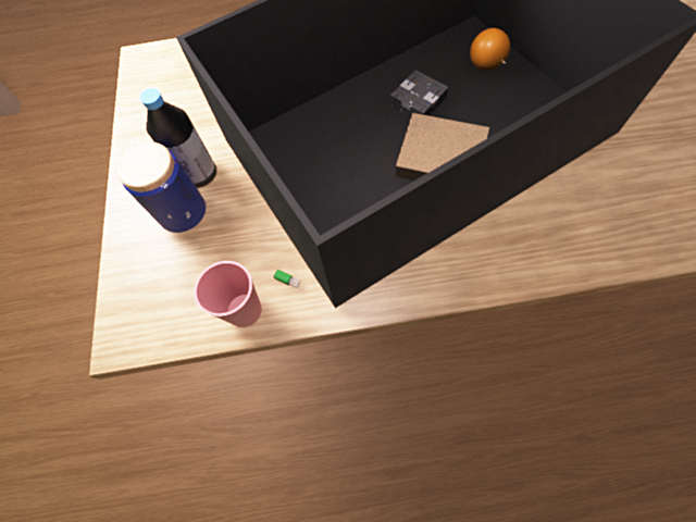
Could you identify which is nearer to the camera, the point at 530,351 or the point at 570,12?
the point at 570,12

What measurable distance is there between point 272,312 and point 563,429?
3.421 feet

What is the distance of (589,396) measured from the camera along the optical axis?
1.267 m

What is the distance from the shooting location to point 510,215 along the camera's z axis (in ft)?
2.279

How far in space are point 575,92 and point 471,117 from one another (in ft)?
0.920

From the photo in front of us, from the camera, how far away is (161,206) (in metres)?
0.637

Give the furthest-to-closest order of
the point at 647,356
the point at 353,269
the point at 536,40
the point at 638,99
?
the point at 647,356 > the point at 536,40 > the point at 638,99 > the point at 353,269

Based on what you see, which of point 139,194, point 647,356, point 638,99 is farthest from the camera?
point 647,356

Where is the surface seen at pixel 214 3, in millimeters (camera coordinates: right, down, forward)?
(-682, -1317, 2138)

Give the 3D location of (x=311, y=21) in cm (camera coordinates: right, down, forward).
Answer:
(-6.0, -39.4, 68.7)

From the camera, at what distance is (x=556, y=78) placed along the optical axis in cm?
79.6

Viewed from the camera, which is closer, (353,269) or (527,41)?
(353,269)

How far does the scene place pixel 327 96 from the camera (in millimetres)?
824

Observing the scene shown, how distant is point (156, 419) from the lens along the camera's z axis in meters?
1.315

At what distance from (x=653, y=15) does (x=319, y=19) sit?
0.495 metres

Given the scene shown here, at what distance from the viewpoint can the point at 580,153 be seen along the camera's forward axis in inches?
28.43

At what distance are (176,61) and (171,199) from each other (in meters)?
0.435

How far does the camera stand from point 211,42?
24.52 inches

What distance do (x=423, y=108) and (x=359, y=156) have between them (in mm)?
146

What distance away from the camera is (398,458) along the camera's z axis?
1.229 metres

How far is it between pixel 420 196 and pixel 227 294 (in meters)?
0.332

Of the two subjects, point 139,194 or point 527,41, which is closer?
point 139,194

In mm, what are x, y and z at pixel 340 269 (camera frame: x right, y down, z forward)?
(-9, 10, 534)
